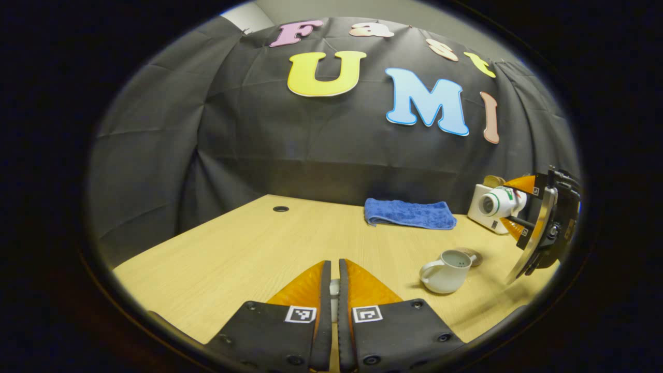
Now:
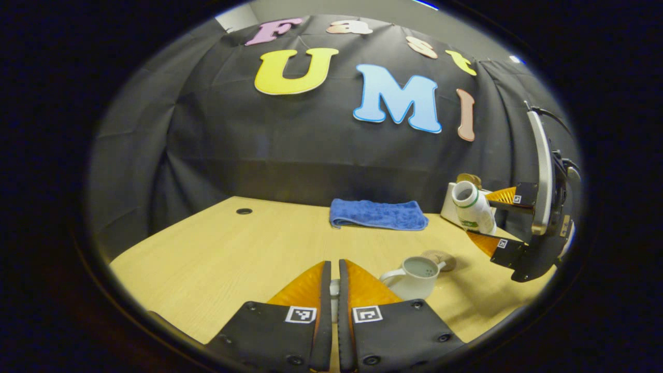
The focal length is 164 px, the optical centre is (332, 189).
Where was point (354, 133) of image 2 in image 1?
[387, 135]
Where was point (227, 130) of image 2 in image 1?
[261, 130]
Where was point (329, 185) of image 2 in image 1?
[364, 185]
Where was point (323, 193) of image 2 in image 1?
[358, 192]
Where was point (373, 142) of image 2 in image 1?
[405, 144]
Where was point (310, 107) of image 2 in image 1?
[343, 109]
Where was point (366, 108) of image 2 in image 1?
[399, 111]
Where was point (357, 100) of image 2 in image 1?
[389, 103]
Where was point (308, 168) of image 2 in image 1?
[344, 168]
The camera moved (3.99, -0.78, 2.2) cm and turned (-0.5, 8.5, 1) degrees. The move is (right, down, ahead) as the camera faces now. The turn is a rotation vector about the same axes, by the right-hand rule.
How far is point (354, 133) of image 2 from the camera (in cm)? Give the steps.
Same point in image 1: (387, 135)
Lens distortion: too large to triangulate
Depth by eye ≈ 57.8 cm
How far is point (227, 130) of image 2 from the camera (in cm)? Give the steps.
Same point in image 1: (261, 130)
Lens distortion: too large to triangulate
Depth by eye ≈ 52.0 cm
